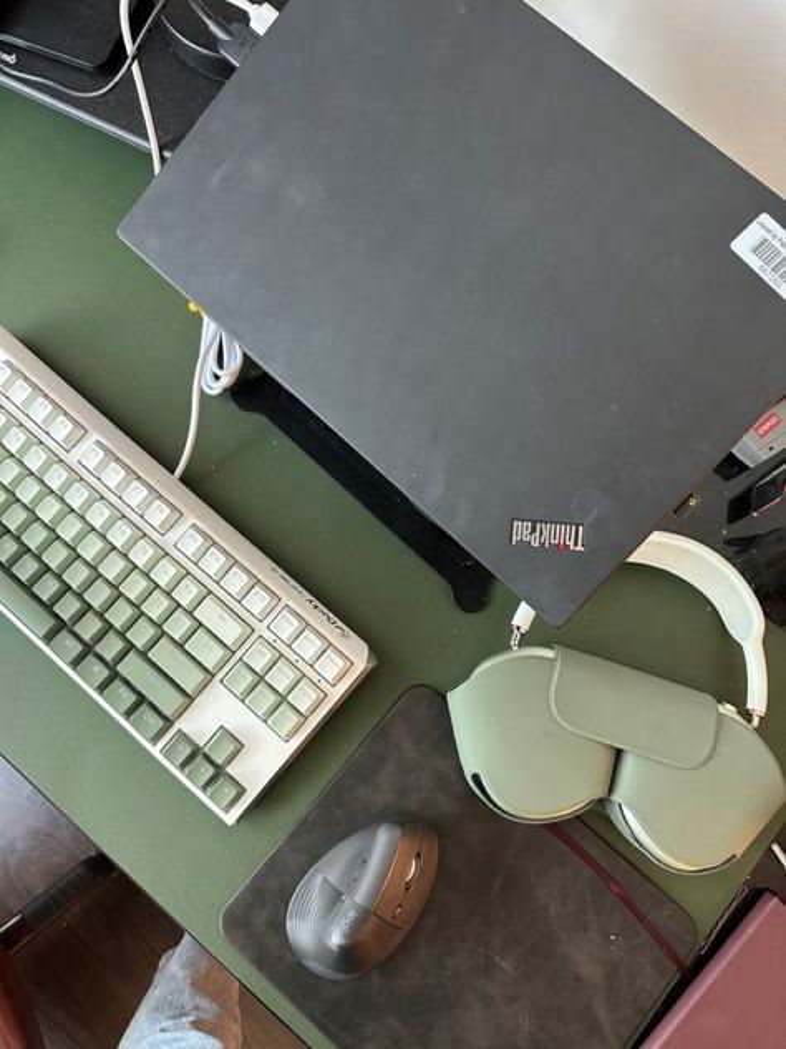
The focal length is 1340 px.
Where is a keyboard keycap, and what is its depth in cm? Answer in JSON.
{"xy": [153, 684], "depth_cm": 81.0}
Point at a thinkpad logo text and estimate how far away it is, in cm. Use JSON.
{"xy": [548, 535], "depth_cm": 69.6}
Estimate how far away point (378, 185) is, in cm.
70.7
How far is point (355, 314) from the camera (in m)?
0.706
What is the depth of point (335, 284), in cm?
70.8
